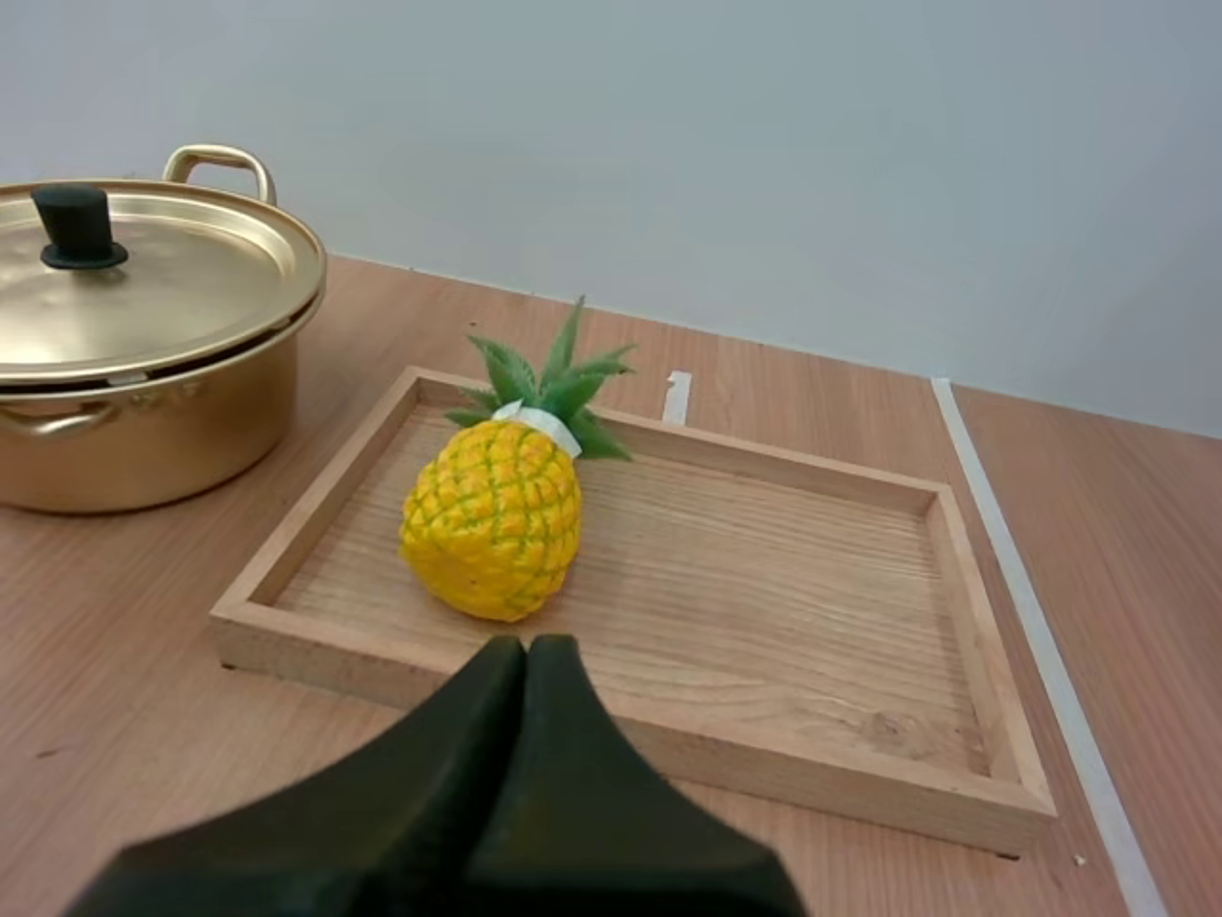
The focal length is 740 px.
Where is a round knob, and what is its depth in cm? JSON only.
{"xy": [73, 211], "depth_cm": 26.4}
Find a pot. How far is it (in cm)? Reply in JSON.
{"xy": [149, 325], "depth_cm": 25.9}
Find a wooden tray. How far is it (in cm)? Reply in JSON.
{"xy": [778, 616], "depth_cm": 28.6}
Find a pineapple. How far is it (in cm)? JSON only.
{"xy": [489, 533], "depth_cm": 22.6}
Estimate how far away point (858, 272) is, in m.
0.449
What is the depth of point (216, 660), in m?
0.241
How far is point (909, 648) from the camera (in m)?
0.284
